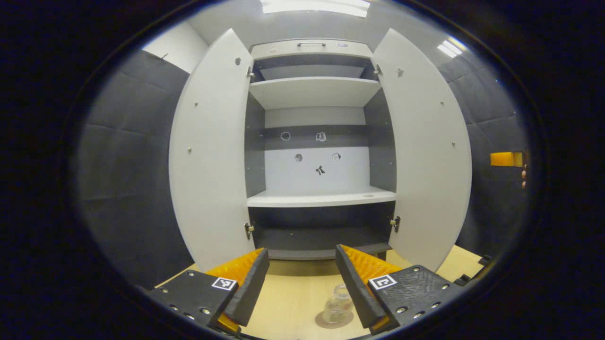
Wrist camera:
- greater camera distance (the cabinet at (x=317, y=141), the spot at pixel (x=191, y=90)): The cabinet at (x=317, y=141)
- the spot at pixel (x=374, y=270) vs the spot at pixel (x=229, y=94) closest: The spot at pixel (x=374, y=270)
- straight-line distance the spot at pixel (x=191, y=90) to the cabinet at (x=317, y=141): 59.9 cm
